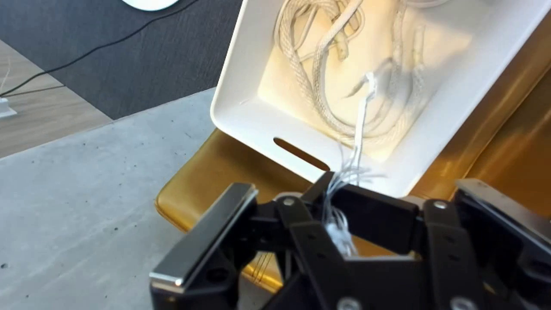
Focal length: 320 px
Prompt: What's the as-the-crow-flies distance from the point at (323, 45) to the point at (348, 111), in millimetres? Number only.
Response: 116

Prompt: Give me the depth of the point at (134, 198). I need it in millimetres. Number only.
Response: 597

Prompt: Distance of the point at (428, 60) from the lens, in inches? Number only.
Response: 18.6

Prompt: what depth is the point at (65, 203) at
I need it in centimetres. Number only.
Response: 53.0

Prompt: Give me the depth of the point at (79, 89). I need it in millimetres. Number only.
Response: 1714

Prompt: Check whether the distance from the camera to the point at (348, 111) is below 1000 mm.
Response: Yes.

